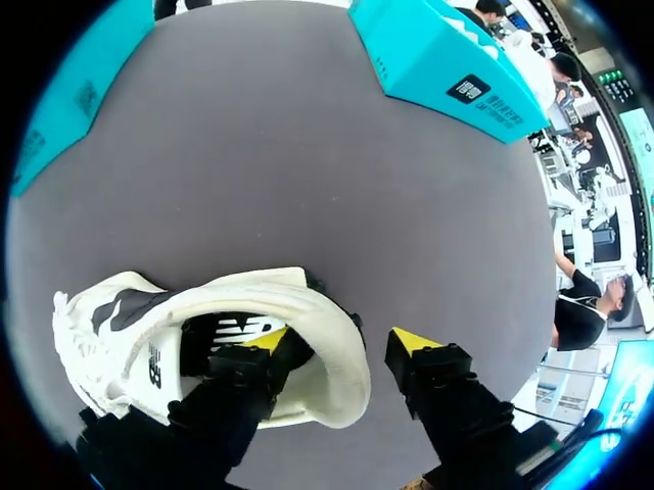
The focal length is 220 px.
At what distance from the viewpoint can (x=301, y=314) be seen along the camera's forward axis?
0.084 metres

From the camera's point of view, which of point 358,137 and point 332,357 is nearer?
point 332,357

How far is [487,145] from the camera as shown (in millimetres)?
310

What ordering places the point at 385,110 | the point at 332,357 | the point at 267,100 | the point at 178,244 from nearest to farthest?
the point at 332,357, the point at 178,244, the point at 267,100, the point at 385,110

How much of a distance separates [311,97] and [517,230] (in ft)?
1.396

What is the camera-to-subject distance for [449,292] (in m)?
0.235

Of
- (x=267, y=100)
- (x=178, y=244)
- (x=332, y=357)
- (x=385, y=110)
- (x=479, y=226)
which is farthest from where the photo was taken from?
(x=479, y=226)

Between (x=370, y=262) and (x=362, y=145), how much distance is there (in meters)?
0.122

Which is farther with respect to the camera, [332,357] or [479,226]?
[479,226]

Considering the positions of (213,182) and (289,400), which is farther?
(213,182)

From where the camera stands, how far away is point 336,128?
19.7 centimetres

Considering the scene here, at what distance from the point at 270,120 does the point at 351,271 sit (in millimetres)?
165

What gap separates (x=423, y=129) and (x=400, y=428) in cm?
40.0

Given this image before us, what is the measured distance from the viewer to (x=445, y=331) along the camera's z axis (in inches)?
9.07

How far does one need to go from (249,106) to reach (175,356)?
220mm

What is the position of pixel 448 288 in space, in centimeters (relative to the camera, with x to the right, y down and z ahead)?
(12.8, 4.5, 23.5)

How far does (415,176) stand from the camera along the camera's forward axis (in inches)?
8.97

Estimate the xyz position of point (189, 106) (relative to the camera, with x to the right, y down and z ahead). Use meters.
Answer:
(-0.158, -0.150, 0.142)

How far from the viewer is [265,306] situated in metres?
0.082

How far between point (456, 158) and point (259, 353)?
32.6 cm

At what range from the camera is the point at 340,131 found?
0.651 ft

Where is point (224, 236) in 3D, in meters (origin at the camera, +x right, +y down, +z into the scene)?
(-0.096, -0.012, 0.156)

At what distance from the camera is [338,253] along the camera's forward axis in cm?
19.0
